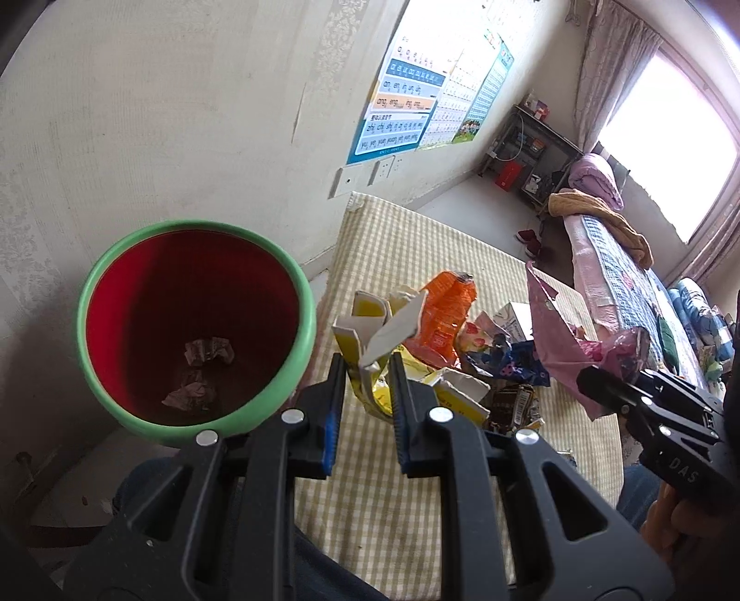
From the lens, the dark shelf @ <527, 153> is about 201 cm away.
The distance from the camera to the surface at <583, 247> is 87 cm.
The extra depth of the surface at <515, 178> over the surface at <153, 371> is 181 cm.
